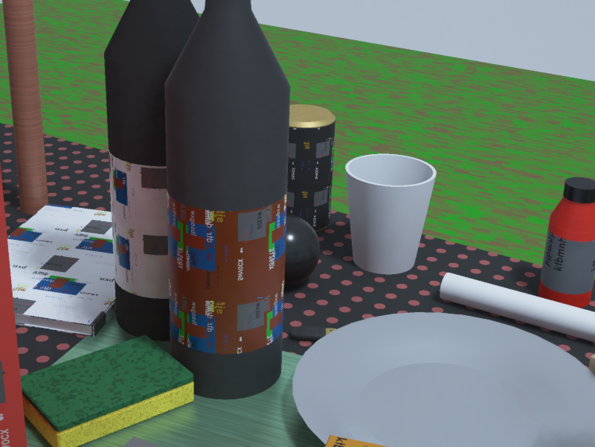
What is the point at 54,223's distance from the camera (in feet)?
3.30

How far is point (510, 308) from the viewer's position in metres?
0.87

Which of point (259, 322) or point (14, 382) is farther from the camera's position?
point (259, 322)

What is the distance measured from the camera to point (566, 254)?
0.88 m

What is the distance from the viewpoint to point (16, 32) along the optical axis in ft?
3.19

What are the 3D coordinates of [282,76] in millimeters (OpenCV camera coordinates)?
(-10, -102, 688)

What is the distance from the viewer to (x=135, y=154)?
30.03 inches

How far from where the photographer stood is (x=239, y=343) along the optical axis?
28.91 inches

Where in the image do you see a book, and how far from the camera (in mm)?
(63, 270), 913 mm

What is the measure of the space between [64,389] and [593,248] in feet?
1.54

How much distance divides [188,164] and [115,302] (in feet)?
0.75

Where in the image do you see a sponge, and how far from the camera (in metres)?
(105, 392), 0.713 metres

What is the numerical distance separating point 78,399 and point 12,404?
0.379 feet

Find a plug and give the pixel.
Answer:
(309, 333)

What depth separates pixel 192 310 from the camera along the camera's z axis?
2.388 ft

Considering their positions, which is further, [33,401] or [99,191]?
[99,191]

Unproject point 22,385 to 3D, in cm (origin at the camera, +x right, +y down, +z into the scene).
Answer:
(-19.8, 11.7, 71.8)

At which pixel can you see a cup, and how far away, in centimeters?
[387,210], 91.5 centimeters

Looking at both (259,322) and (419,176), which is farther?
(419,176)

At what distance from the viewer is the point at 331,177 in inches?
40.22

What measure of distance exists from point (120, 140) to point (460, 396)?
0.33 metres
